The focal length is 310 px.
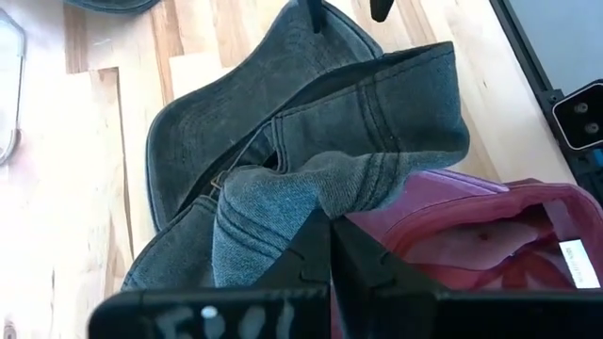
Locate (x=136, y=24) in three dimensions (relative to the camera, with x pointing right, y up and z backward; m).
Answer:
(-0.154, 0.136, -0.277)

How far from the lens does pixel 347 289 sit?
3.15 inches

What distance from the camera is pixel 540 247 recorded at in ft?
0.679

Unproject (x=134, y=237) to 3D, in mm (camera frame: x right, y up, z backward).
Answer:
(-127, -49, -226)

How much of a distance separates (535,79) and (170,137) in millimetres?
326

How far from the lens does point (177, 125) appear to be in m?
0.232

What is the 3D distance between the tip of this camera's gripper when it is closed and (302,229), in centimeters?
2.2

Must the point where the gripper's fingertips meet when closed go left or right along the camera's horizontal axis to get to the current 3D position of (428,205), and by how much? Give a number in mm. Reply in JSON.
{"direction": "right", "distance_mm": 73}

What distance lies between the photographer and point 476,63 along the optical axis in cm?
28.4

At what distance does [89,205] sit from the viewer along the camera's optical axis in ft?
0.757

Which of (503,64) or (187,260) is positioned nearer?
(187,260)

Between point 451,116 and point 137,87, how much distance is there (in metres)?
0.249

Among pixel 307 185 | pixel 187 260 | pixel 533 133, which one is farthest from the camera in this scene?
pixel 533 133

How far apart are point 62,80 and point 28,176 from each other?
85 millimetres

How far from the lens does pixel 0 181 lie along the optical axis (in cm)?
23.2

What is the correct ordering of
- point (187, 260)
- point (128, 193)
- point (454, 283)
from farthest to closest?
point (128, 193) > point (454, 283) > point (187, 260)

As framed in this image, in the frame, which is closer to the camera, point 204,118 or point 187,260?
point 187,260

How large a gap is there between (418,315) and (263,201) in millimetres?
78

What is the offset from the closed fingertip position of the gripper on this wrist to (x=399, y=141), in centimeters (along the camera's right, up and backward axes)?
(3.2, 3.3, -2.5)

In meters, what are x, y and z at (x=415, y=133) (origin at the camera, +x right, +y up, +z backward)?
(0.048, 0.017, -0.131)

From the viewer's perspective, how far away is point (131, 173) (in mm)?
239

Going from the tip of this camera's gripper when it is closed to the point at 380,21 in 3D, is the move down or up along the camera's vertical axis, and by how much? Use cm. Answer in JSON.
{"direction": "up", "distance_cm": 11.5}

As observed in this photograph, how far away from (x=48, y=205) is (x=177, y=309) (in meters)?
0.264

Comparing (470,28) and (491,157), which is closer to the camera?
(491,157)

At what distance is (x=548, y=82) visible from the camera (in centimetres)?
28.0

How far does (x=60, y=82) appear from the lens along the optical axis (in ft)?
0.842

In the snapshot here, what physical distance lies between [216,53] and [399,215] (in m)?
0.209
